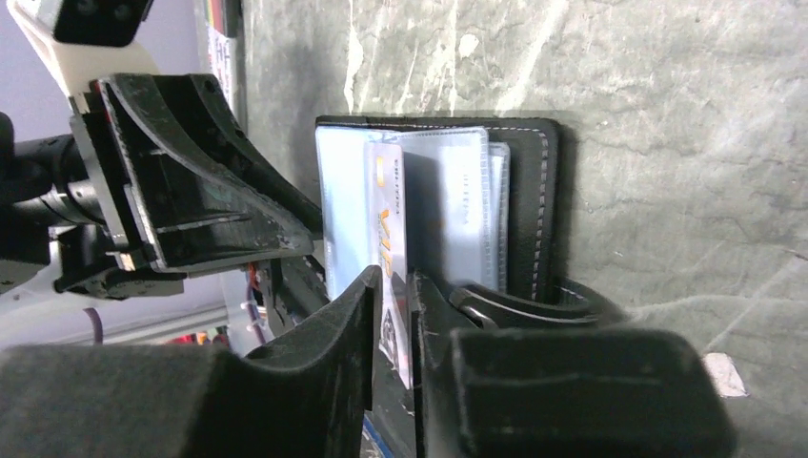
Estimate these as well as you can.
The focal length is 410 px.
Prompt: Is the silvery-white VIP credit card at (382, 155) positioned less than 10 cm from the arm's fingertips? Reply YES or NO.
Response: YES.

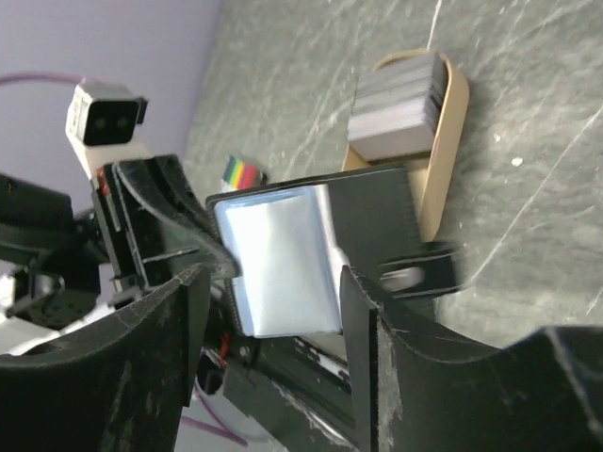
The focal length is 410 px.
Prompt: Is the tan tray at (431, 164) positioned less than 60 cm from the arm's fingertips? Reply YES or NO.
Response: YES.

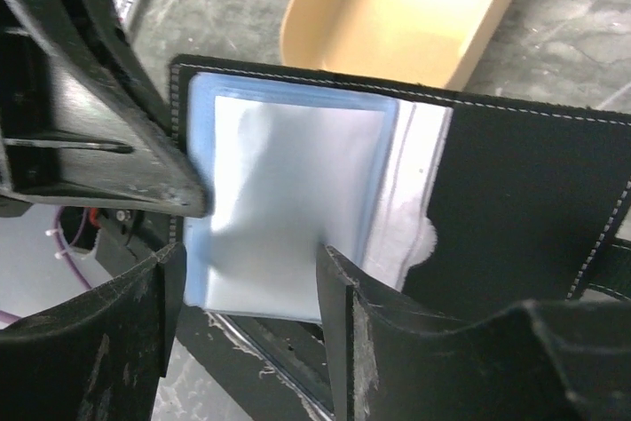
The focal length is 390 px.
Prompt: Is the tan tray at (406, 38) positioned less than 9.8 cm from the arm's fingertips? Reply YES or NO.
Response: NO.

